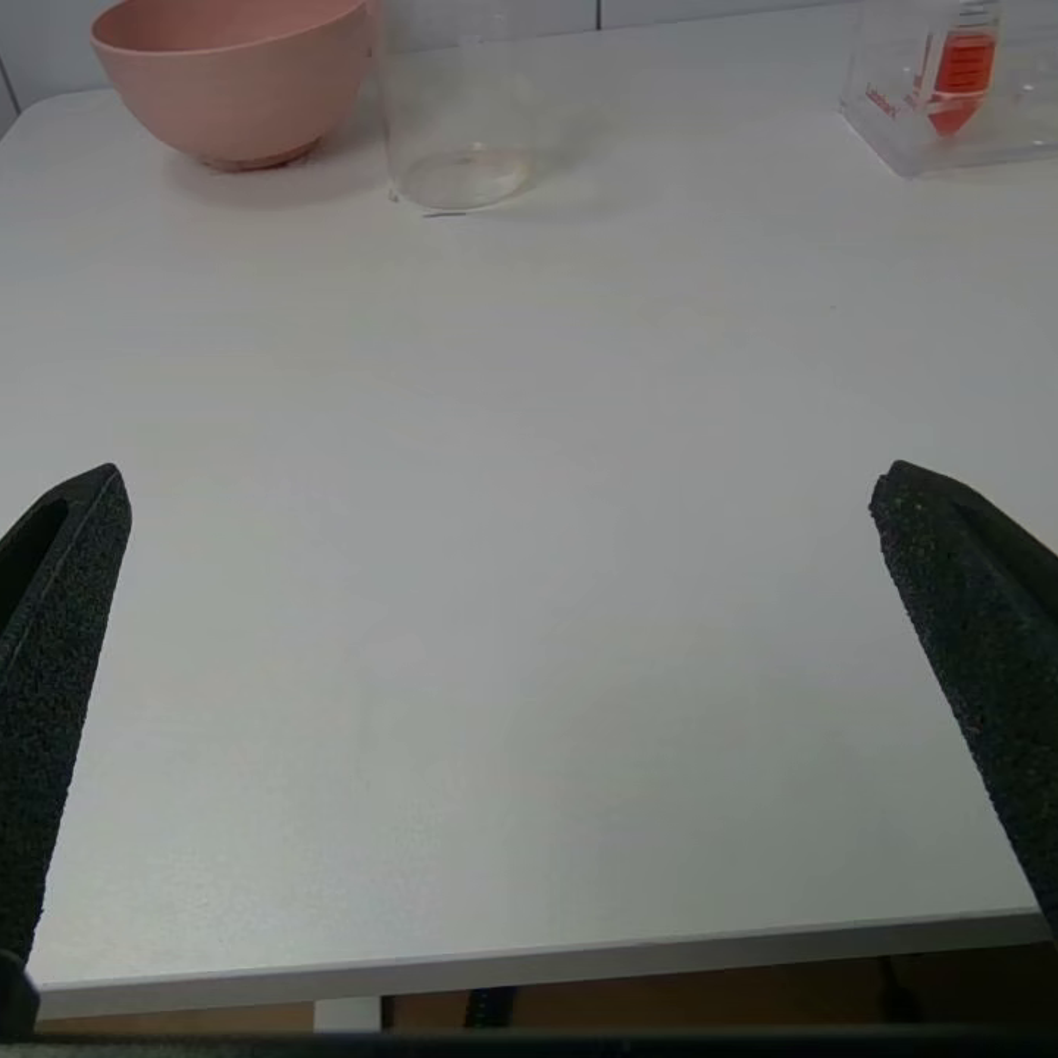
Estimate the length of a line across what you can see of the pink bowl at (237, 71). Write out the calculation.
Physical size ≈ 12.4 cm
Edge pixels: (113, 85), (359, 85)
Apparent size = 359 - 113 = 246 px
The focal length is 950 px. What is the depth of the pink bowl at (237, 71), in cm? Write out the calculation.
Distance from the camera = focal length × physical size / apparent size = 950 × 12.4 / 246 = 47.9 cm
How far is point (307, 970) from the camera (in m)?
0.212
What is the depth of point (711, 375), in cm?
34.5
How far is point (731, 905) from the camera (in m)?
0.212
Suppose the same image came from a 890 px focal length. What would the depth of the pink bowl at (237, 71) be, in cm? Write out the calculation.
Distance from the camera = focal length × physical size / apparent size = 890 × 12.4 / 246 = 44.9 cm
